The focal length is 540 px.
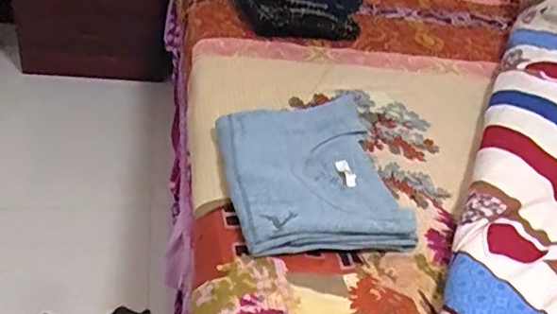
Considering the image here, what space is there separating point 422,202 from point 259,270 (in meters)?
0.29

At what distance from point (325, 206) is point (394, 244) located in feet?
0.34

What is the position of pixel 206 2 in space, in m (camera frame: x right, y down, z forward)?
(-0.178, -0.381, 1.335)

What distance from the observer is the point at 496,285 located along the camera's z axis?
59.0 cm

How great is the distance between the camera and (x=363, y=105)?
103.3 centimetres

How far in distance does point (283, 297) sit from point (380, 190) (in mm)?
228

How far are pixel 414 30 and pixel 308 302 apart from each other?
95.7 centimetres

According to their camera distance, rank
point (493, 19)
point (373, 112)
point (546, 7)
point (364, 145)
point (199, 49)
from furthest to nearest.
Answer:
point (493, 19), point (546, 7), point (199, 49), point (373, 112), point (364, 145)

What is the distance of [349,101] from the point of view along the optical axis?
88.9 cm

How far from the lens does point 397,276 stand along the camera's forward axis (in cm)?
66.7

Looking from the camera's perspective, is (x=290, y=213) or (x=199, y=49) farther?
(x=199, y=49)

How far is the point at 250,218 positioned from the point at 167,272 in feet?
1.47

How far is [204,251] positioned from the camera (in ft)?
2.33

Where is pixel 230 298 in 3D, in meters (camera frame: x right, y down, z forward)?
(-0.053, 0.156, 0.598)

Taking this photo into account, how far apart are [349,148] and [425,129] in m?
0.22

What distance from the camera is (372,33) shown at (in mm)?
1306

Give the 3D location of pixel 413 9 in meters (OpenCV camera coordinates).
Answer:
(0.375, -0.407, 1.499)

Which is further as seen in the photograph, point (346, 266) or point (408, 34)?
point (408, 34)

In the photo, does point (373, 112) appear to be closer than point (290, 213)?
No

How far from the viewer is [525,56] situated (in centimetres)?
114.7

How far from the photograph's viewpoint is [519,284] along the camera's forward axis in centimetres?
59.5

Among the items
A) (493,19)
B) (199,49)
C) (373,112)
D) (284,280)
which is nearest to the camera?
(284,280)

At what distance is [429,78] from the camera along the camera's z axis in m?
1.15
